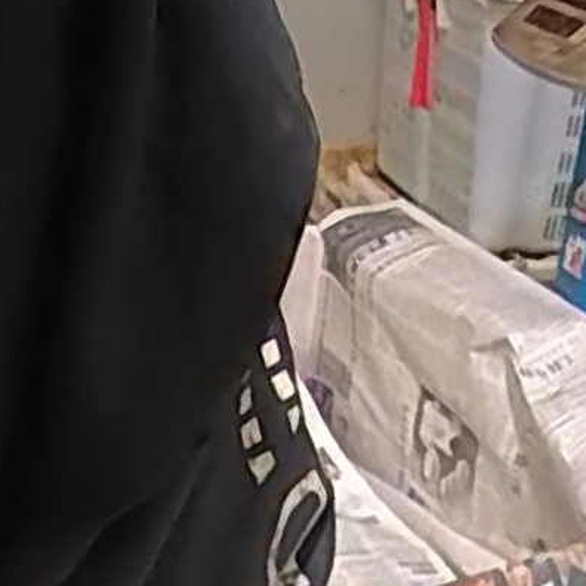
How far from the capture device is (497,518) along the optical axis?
1.016 metres

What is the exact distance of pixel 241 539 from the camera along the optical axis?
32.6cm

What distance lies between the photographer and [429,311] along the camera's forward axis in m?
1.049

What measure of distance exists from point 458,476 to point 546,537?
122mm

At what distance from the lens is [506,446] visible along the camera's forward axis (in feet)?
3.195

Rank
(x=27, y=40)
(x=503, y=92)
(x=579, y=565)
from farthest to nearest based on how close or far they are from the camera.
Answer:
(x=503, y=92) → (x=579, y=565) → (x=27, y=40)

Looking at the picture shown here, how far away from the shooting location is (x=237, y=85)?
0.221 meters

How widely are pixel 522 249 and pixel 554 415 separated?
0.629 metres

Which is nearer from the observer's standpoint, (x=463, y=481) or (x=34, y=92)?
(x=34, y=92)

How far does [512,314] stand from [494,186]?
1.732 ft

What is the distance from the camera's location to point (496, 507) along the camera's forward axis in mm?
1015

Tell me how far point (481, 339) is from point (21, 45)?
82.5cm

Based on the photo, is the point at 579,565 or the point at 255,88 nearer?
the point at 255,88

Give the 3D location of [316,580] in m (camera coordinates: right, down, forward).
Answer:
(0.008, 0.096, 0.388)

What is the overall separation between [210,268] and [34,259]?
0.113ft

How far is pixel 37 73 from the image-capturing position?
19.2 cm

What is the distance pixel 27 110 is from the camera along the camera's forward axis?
19.2 centimetres

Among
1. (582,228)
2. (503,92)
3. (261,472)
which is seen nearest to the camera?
(261,472)

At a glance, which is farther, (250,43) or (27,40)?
(250,43)

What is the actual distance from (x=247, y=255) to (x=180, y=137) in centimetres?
2.6

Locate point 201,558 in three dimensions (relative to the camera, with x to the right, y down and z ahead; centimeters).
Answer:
(-2.4, 7.1, 31.3)

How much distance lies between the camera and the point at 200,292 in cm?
21.8

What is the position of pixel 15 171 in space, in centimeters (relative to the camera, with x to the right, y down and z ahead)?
(-4.6, -2.0, 19.3)
